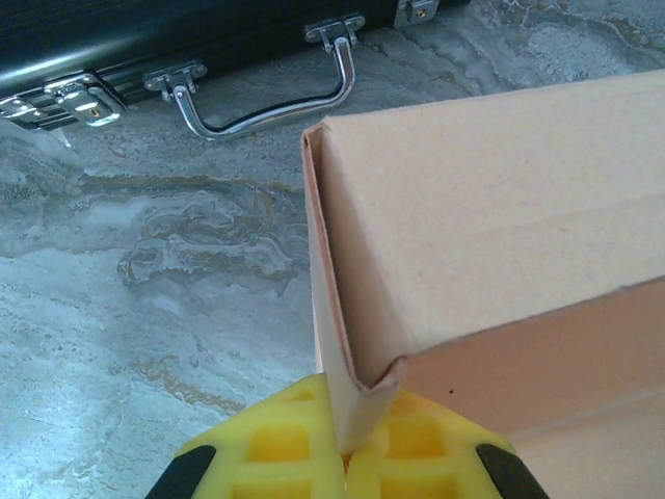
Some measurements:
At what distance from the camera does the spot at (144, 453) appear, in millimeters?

The camera is 232 millimeters from the spot at (144, 453).

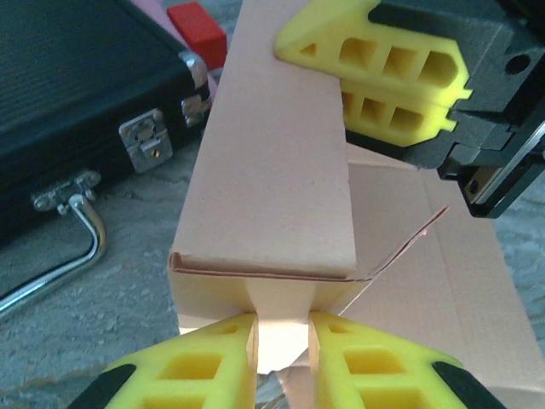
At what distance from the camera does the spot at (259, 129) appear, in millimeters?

The camera is 93 millimeters from the spot at (259, 129).

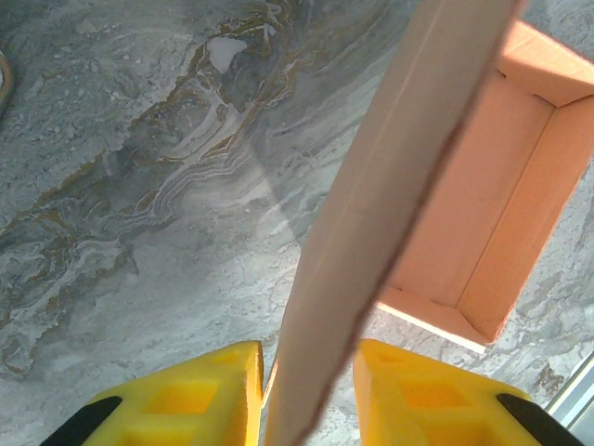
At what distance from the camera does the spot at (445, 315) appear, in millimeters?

The camera is 201 millimeters from the spot at (445, 315).

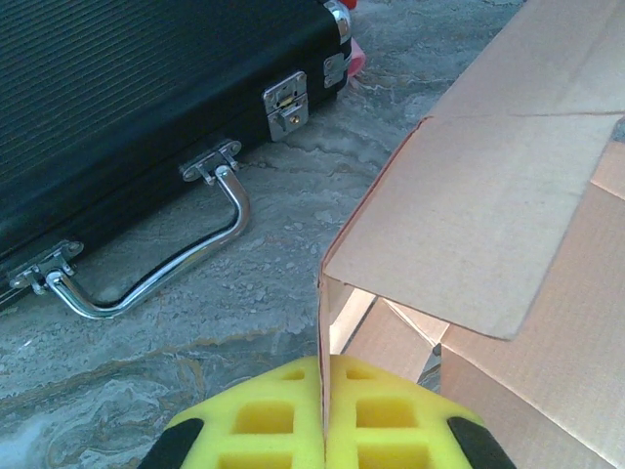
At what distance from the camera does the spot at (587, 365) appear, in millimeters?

The camera is 180 millimeters from the spot at (587, 365).

